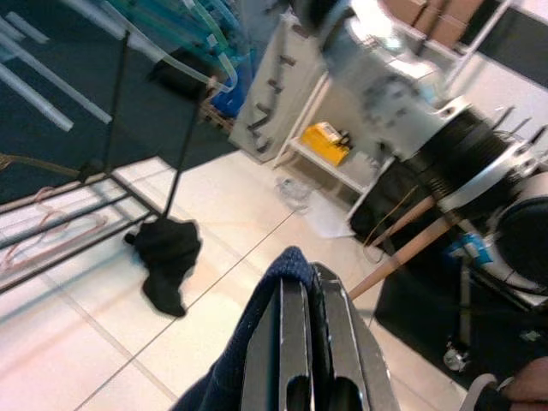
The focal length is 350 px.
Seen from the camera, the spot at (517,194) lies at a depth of 23.9 cm.
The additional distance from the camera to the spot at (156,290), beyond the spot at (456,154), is 77.8 cm.
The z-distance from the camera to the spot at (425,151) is 25.4 cm.
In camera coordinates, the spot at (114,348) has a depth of 88.6 cm.
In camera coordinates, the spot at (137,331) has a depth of 94.1 cm.
